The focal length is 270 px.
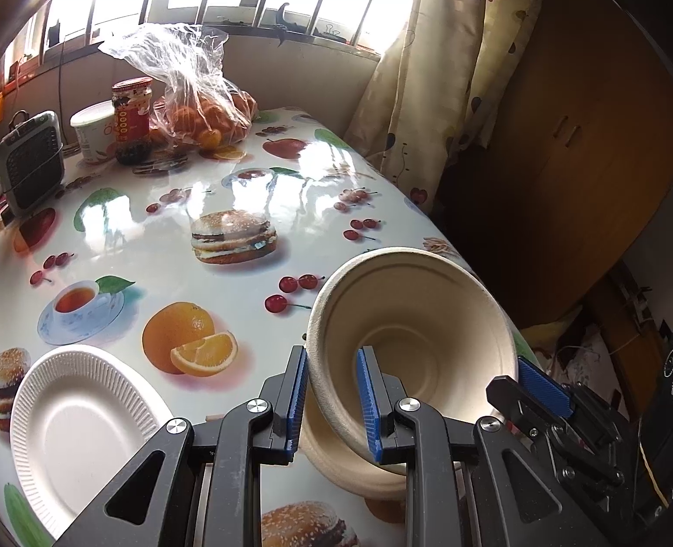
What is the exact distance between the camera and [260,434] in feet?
0.23

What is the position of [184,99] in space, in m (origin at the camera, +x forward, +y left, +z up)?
(0.313, 0.242, 0.286)

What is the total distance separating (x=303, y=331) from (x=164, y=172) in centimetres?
30.3

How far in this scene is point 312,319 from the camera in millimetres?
126

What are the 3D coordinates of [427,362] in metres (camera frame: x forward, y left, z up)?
(0.172, -0.064, -0.061)

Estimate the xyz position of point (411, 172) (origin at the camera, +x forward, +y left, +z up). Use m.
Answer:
(0.580, -0.175, 0.236)

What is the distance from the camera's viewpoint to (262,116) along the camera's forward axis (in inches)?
20.43

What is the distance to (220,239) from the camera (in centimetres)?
26.1

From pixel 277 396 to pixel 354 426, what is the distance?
0.04 meters

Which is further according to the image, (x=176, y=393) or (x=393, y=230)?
(x=393, y=230)

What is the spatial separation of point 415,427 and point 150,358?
194 mm

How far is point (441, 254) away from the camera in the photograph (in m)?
0.35

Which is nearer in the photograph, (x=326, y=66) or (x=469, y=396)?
(x=469, y=396)

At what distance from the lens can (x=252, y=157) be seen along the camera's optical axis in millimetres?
388

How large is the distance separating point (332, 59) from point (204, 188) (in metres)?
0.56

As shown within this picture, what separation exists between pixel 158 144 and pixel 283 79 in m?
0.38

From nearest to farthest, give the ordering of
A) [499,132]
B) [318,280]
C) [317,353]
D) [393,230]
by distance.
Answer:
[317,353] < [318,280] < [393,230] < [499,132]

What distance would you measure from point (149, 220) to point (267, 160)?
21.4cm

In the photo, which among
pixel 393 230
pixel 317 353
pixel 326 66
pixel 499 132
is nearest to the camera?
pixel 317 353

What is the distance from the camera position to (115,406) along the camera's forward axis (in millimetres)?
115

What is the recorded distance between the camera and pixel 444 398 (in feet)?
0.51

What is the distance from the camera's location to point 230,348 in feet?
0.64

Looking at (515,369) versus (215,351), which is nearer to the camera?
(515,369)
